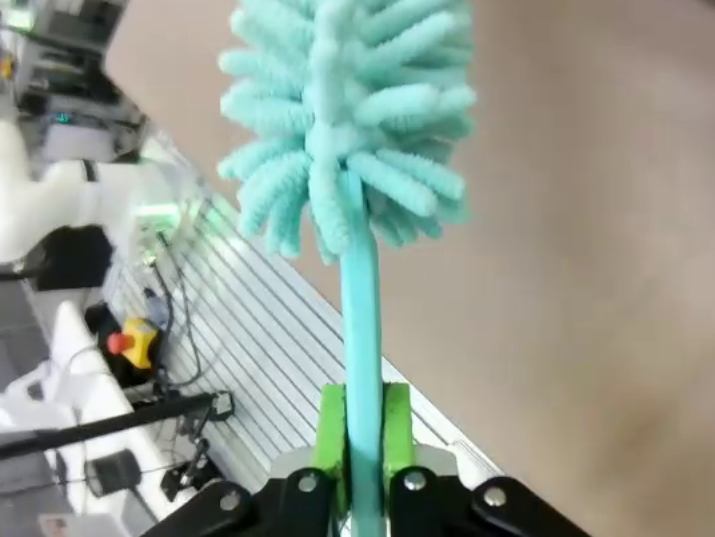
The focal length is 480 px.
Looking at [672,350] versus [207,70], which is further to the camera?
[207,70]

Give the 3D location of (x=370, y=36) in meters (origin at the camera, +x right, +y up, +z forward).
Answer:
(0.003, 0.056, 0.107)

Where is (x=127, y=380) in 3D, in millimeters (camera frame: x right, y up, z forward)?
(-483, -230, 913)

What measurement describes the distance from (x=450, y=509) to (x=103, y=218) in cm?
83.5

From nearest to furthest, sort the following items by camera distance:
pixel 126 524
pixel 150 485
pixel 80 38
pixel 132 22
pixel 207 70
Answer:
pixel 207 70, pixel 132 22, pixel 150 485, pixel 126 524, pixel 80 38

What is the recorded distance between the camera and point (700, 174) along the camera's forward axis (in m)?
0.302

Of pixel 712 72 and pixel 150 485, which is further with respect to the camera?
pixel 150 485

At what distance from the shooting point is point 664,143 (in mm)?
318

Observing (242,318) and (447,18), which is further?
(242,318)

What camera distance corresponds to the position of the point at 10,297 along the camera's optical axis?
3575mm

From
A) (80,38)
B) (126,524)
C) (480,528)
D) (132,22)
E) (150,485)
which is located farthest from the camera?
(80,38)

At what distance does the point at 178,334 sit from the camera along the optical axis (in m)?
0.874

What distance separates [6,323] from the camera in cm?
357.0

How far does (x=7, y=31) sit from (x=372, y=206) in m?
2.243

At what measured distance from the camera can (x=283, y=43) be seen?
0.363ft

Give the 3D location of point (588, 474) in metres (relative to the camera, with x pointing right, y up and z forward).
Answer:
(0.200, -0.176, 0.356)

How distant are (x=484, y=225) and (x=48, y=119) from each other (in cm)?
227.4

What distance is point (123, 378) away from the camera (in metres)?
0.904

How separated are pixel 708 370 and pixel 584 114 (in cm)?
23.0

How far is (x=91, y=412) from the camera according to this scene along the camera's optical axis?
0.919m

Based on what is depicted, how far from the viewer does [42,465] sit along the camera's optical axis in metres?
2.795

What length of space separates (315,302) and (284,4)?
1.953ft

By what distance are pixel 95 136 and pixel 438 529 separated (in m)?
2.534
